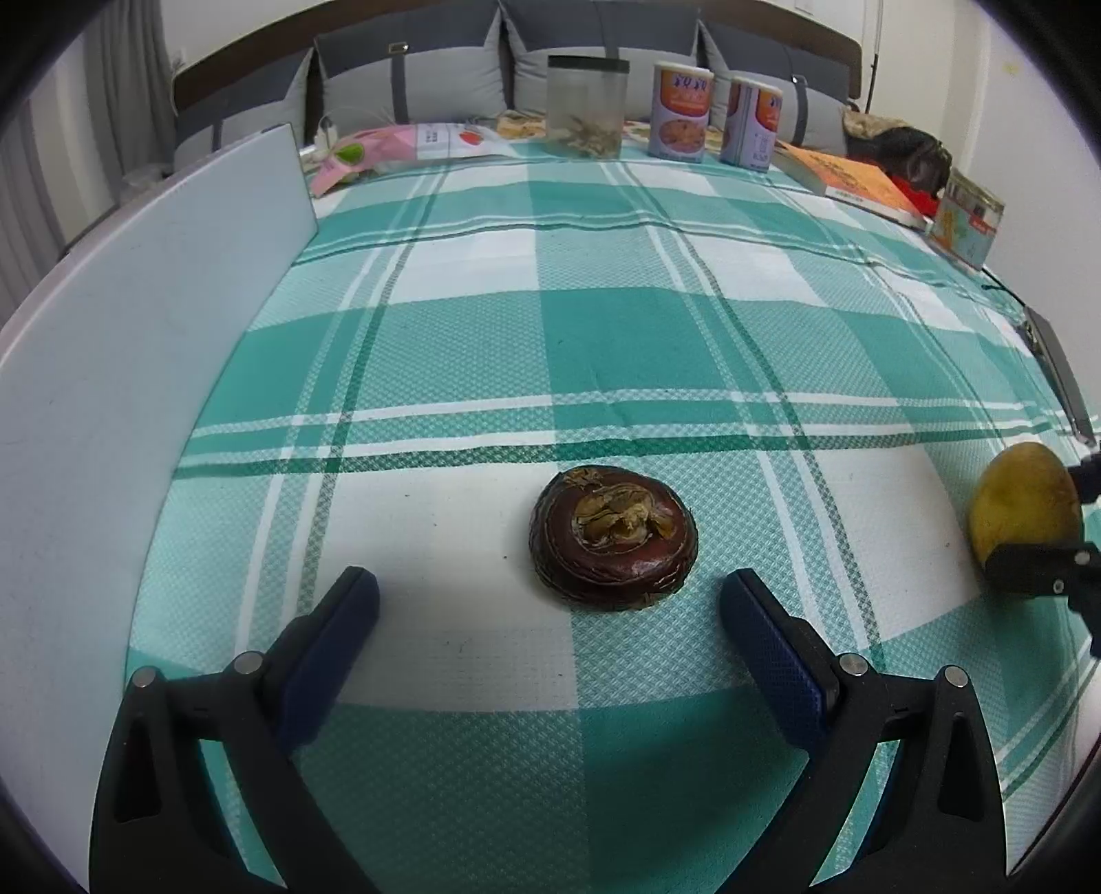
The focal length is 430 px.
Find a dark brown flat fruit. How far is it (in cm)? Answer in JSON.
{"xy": [614, 547], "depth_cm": 9.7}
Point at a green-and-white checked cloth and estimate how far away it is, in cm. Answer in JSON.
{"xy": [551, 358], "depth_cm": 16.5}
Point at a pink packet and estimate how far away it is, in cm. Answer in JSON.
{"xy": [386, 148], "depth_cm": 32.4}
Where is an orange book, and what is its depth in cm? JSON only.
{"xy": [857, 181], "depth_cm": 35.9}
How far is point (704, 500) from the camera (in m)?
0.126
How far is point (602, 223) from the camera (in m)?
0.246
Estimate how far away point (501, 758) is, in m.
0.084
